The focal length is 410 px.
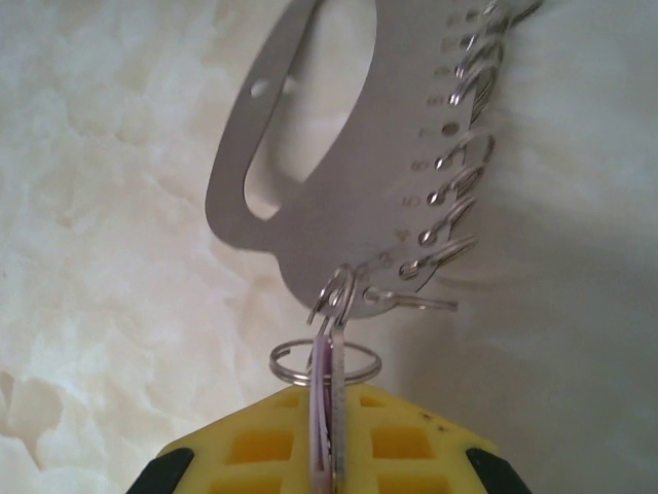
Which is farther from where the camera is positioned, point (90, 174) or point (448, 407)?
point (90, 174)

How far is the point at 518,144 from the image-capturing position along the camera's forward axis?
0.12m

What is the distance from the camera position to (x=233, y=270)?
141mm

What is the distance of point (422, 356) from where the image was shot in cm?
11.4

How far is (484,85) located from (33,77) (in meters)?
0.22

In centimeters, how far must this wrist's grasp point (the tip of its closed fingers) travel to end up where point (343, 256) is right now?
4.5

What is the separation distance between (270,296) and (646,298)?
104 mm

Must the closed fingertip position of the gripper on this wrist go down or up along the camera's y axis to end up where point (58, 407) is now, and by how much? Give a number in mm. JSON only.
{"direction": "down", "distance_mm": 24}

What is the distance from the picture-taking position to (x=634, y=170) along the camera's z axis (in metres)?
0.11

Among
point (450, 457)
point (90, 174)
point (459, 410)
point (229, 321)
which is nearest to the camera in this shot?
point (450, 457)

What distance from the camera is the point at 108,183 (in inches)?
6.72

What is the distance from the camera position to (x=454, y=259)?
0.12 m

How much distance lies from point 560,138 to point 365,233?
62 mm

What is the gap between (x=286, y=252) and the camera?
0.13 meters

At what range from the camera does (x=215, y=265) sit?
0.471 ft

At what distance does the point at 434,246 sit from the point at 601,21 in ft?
0.28

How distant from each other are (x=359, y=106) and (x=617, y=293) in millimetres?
95

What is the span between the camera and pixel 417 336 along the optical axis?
11.6 cm

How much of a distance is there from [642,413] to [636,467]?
1.2 cm

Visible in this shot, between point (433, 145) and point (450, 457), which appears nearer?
point (450, 457)

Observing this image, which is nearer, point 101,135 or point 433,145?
point 433,145

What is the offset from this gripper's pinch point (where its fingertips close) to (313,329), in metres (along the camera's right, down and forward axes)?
(-0.006, -0.010, 0.035)

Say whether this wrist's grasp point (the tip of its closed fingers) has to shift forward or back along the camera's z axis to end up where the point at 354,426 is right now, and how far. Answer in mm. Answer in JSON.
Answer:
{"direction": "back", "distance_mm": 23}

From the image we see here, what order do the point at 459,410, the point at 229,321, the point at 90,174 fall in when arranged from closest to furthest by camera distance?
1. the point at 459,410
2. the point at 229,321
3. the point at 90,174

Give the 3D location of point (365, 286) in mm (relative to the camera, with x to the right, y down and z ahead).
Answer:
(11, 10, 118)

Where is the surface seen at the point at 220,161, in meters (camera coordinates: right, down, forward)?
(-0.041, -0.034, 0.152)

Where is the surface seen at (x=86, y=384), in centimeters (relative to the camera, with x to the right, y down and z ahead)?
(-9.1, 5.0, 15.0)
